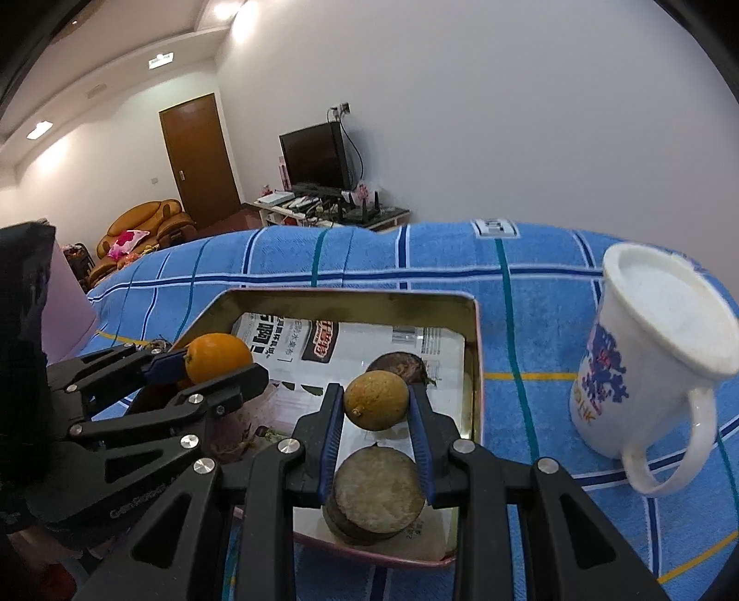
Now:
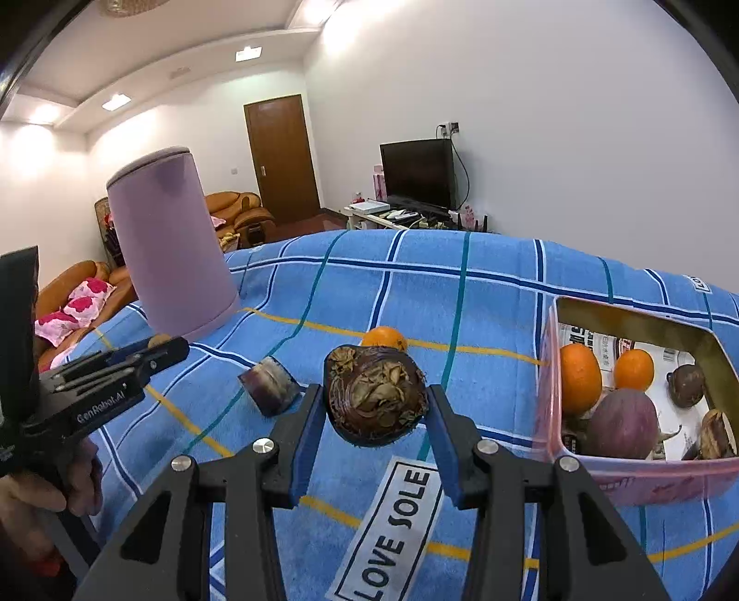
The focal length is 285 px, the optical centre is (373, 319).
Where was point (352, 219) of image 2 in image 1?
[262, 213]
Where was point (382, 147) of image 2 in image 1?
[281, 137]
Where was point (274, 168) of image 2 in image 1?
[193, 171]
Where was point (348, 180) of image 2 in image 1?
[262, 172]
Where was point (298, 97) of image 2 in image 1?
[211, 96]
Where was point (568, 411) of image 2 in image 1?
hidden
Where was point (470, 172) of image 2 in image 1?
[363, 150]
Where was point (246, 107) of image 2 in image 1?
[161, 113]
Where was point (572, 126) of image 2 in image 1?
[456, 88]
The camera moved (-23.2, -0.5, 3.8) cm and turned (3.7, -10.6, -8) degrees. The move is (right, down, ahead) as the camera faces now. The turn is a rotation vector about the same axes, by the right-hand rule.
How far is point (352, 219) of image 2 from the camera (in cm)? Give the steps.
Same point in image 1: (262, 213)
Lens distortion: too large to triangulate
Depth by eye: about 243.4 cm
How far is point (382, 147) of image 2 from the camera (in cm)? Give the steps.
Same point in image 1: (281, 137)
Lens distortion: too large to triangulate
Depth by eye: about 189.2 cm
